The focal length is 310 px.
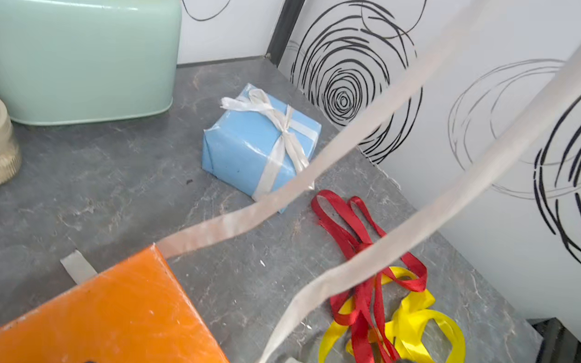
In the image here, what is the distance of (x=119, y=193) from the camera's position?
363 mm

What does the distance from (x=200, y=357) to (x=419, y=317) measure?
320 millimetres

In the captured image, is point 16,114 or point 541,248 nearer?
point 16,114

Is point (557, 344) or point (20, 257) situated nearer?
point (20, 257)

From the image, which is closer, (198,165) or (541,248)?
(198,165)

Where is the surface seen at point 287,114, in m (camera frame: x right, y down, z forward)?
(-0.007, -0.092, 0.470)

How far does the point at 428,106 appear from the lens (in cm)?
60.7

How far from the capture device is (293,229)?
449 millimetres

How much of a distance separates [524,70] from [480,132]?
3.76 inches

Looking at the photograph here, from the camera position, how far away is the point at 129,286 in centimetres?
23.0

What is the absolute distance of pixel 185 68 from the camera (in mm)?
582

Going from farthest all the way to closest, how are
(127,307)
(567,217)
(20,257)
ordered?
(567,217) → (20,257) → (127,307)

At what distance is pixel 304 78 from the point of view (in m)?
0.77

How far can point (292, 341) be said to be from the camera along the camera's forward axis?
0.35m

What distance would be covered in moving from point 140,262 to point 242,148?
0.20 meters

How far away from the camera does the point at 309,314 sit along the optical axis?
37.6cm

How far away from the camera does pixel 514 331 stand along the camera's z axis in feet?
1.67

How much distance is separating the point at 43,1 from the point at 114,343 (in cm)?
30.9

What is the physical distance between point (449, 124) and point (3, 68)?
0.65 meters

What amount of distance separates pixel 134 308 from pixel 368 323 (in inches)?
11.02

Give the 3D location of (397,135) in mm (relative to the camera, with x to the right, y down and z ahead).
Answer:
(205, -82, 658)

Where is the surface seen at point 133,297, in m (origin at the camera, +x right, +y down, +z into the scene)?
(-0.125, 0.087, 0.226)

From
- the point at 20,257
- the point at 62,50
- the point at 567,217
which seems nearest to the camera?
the point at 20,257
